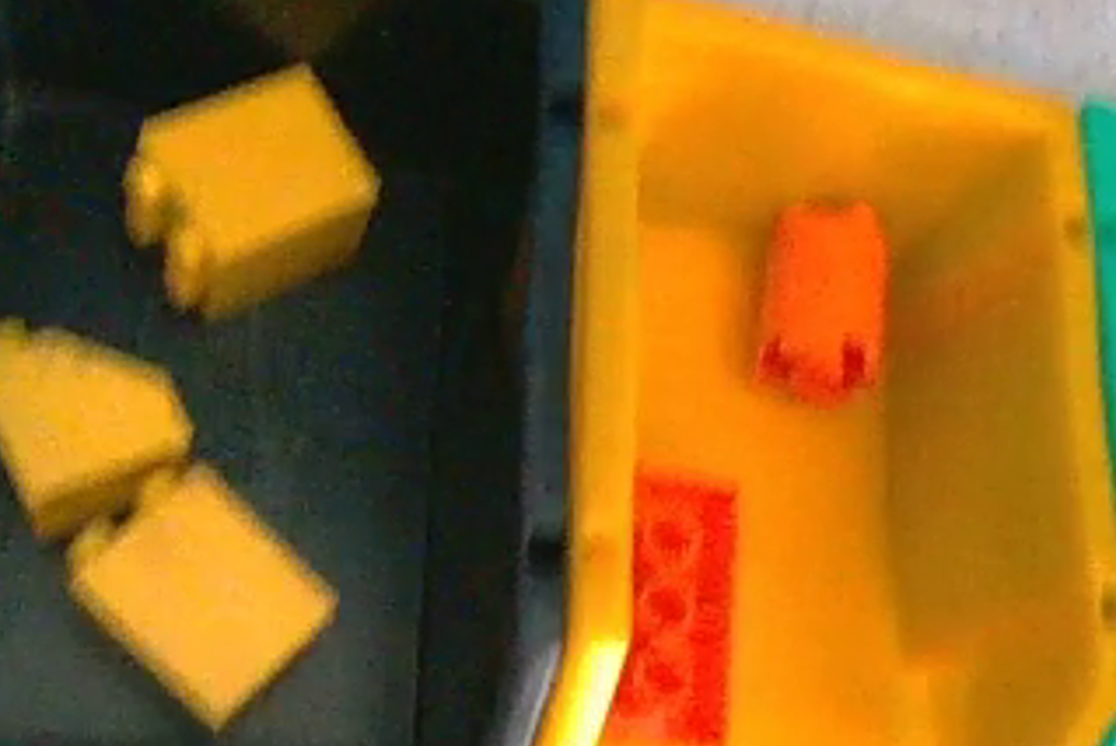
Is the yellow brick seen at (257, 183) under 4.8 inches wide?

Yes

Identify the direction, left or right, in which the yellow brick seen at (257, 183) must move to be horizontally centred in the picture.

Right

